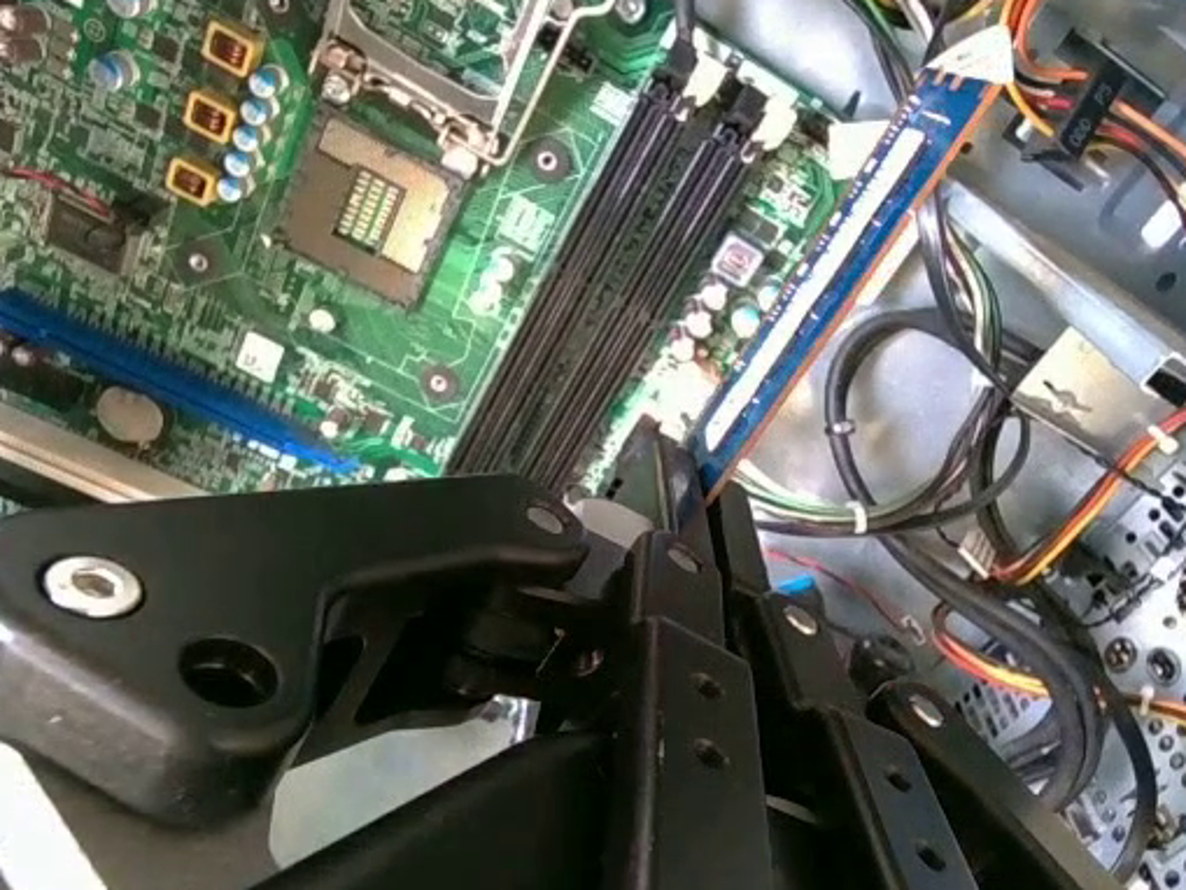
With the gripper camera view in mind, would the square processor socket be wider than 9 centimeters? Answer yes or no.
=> no
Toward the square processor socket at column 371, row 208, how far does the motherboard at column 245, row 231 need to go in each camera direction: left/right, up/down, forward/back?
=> right 3.7 centimeters, then up 0.5 centimeters, then back 0.4 centimeters
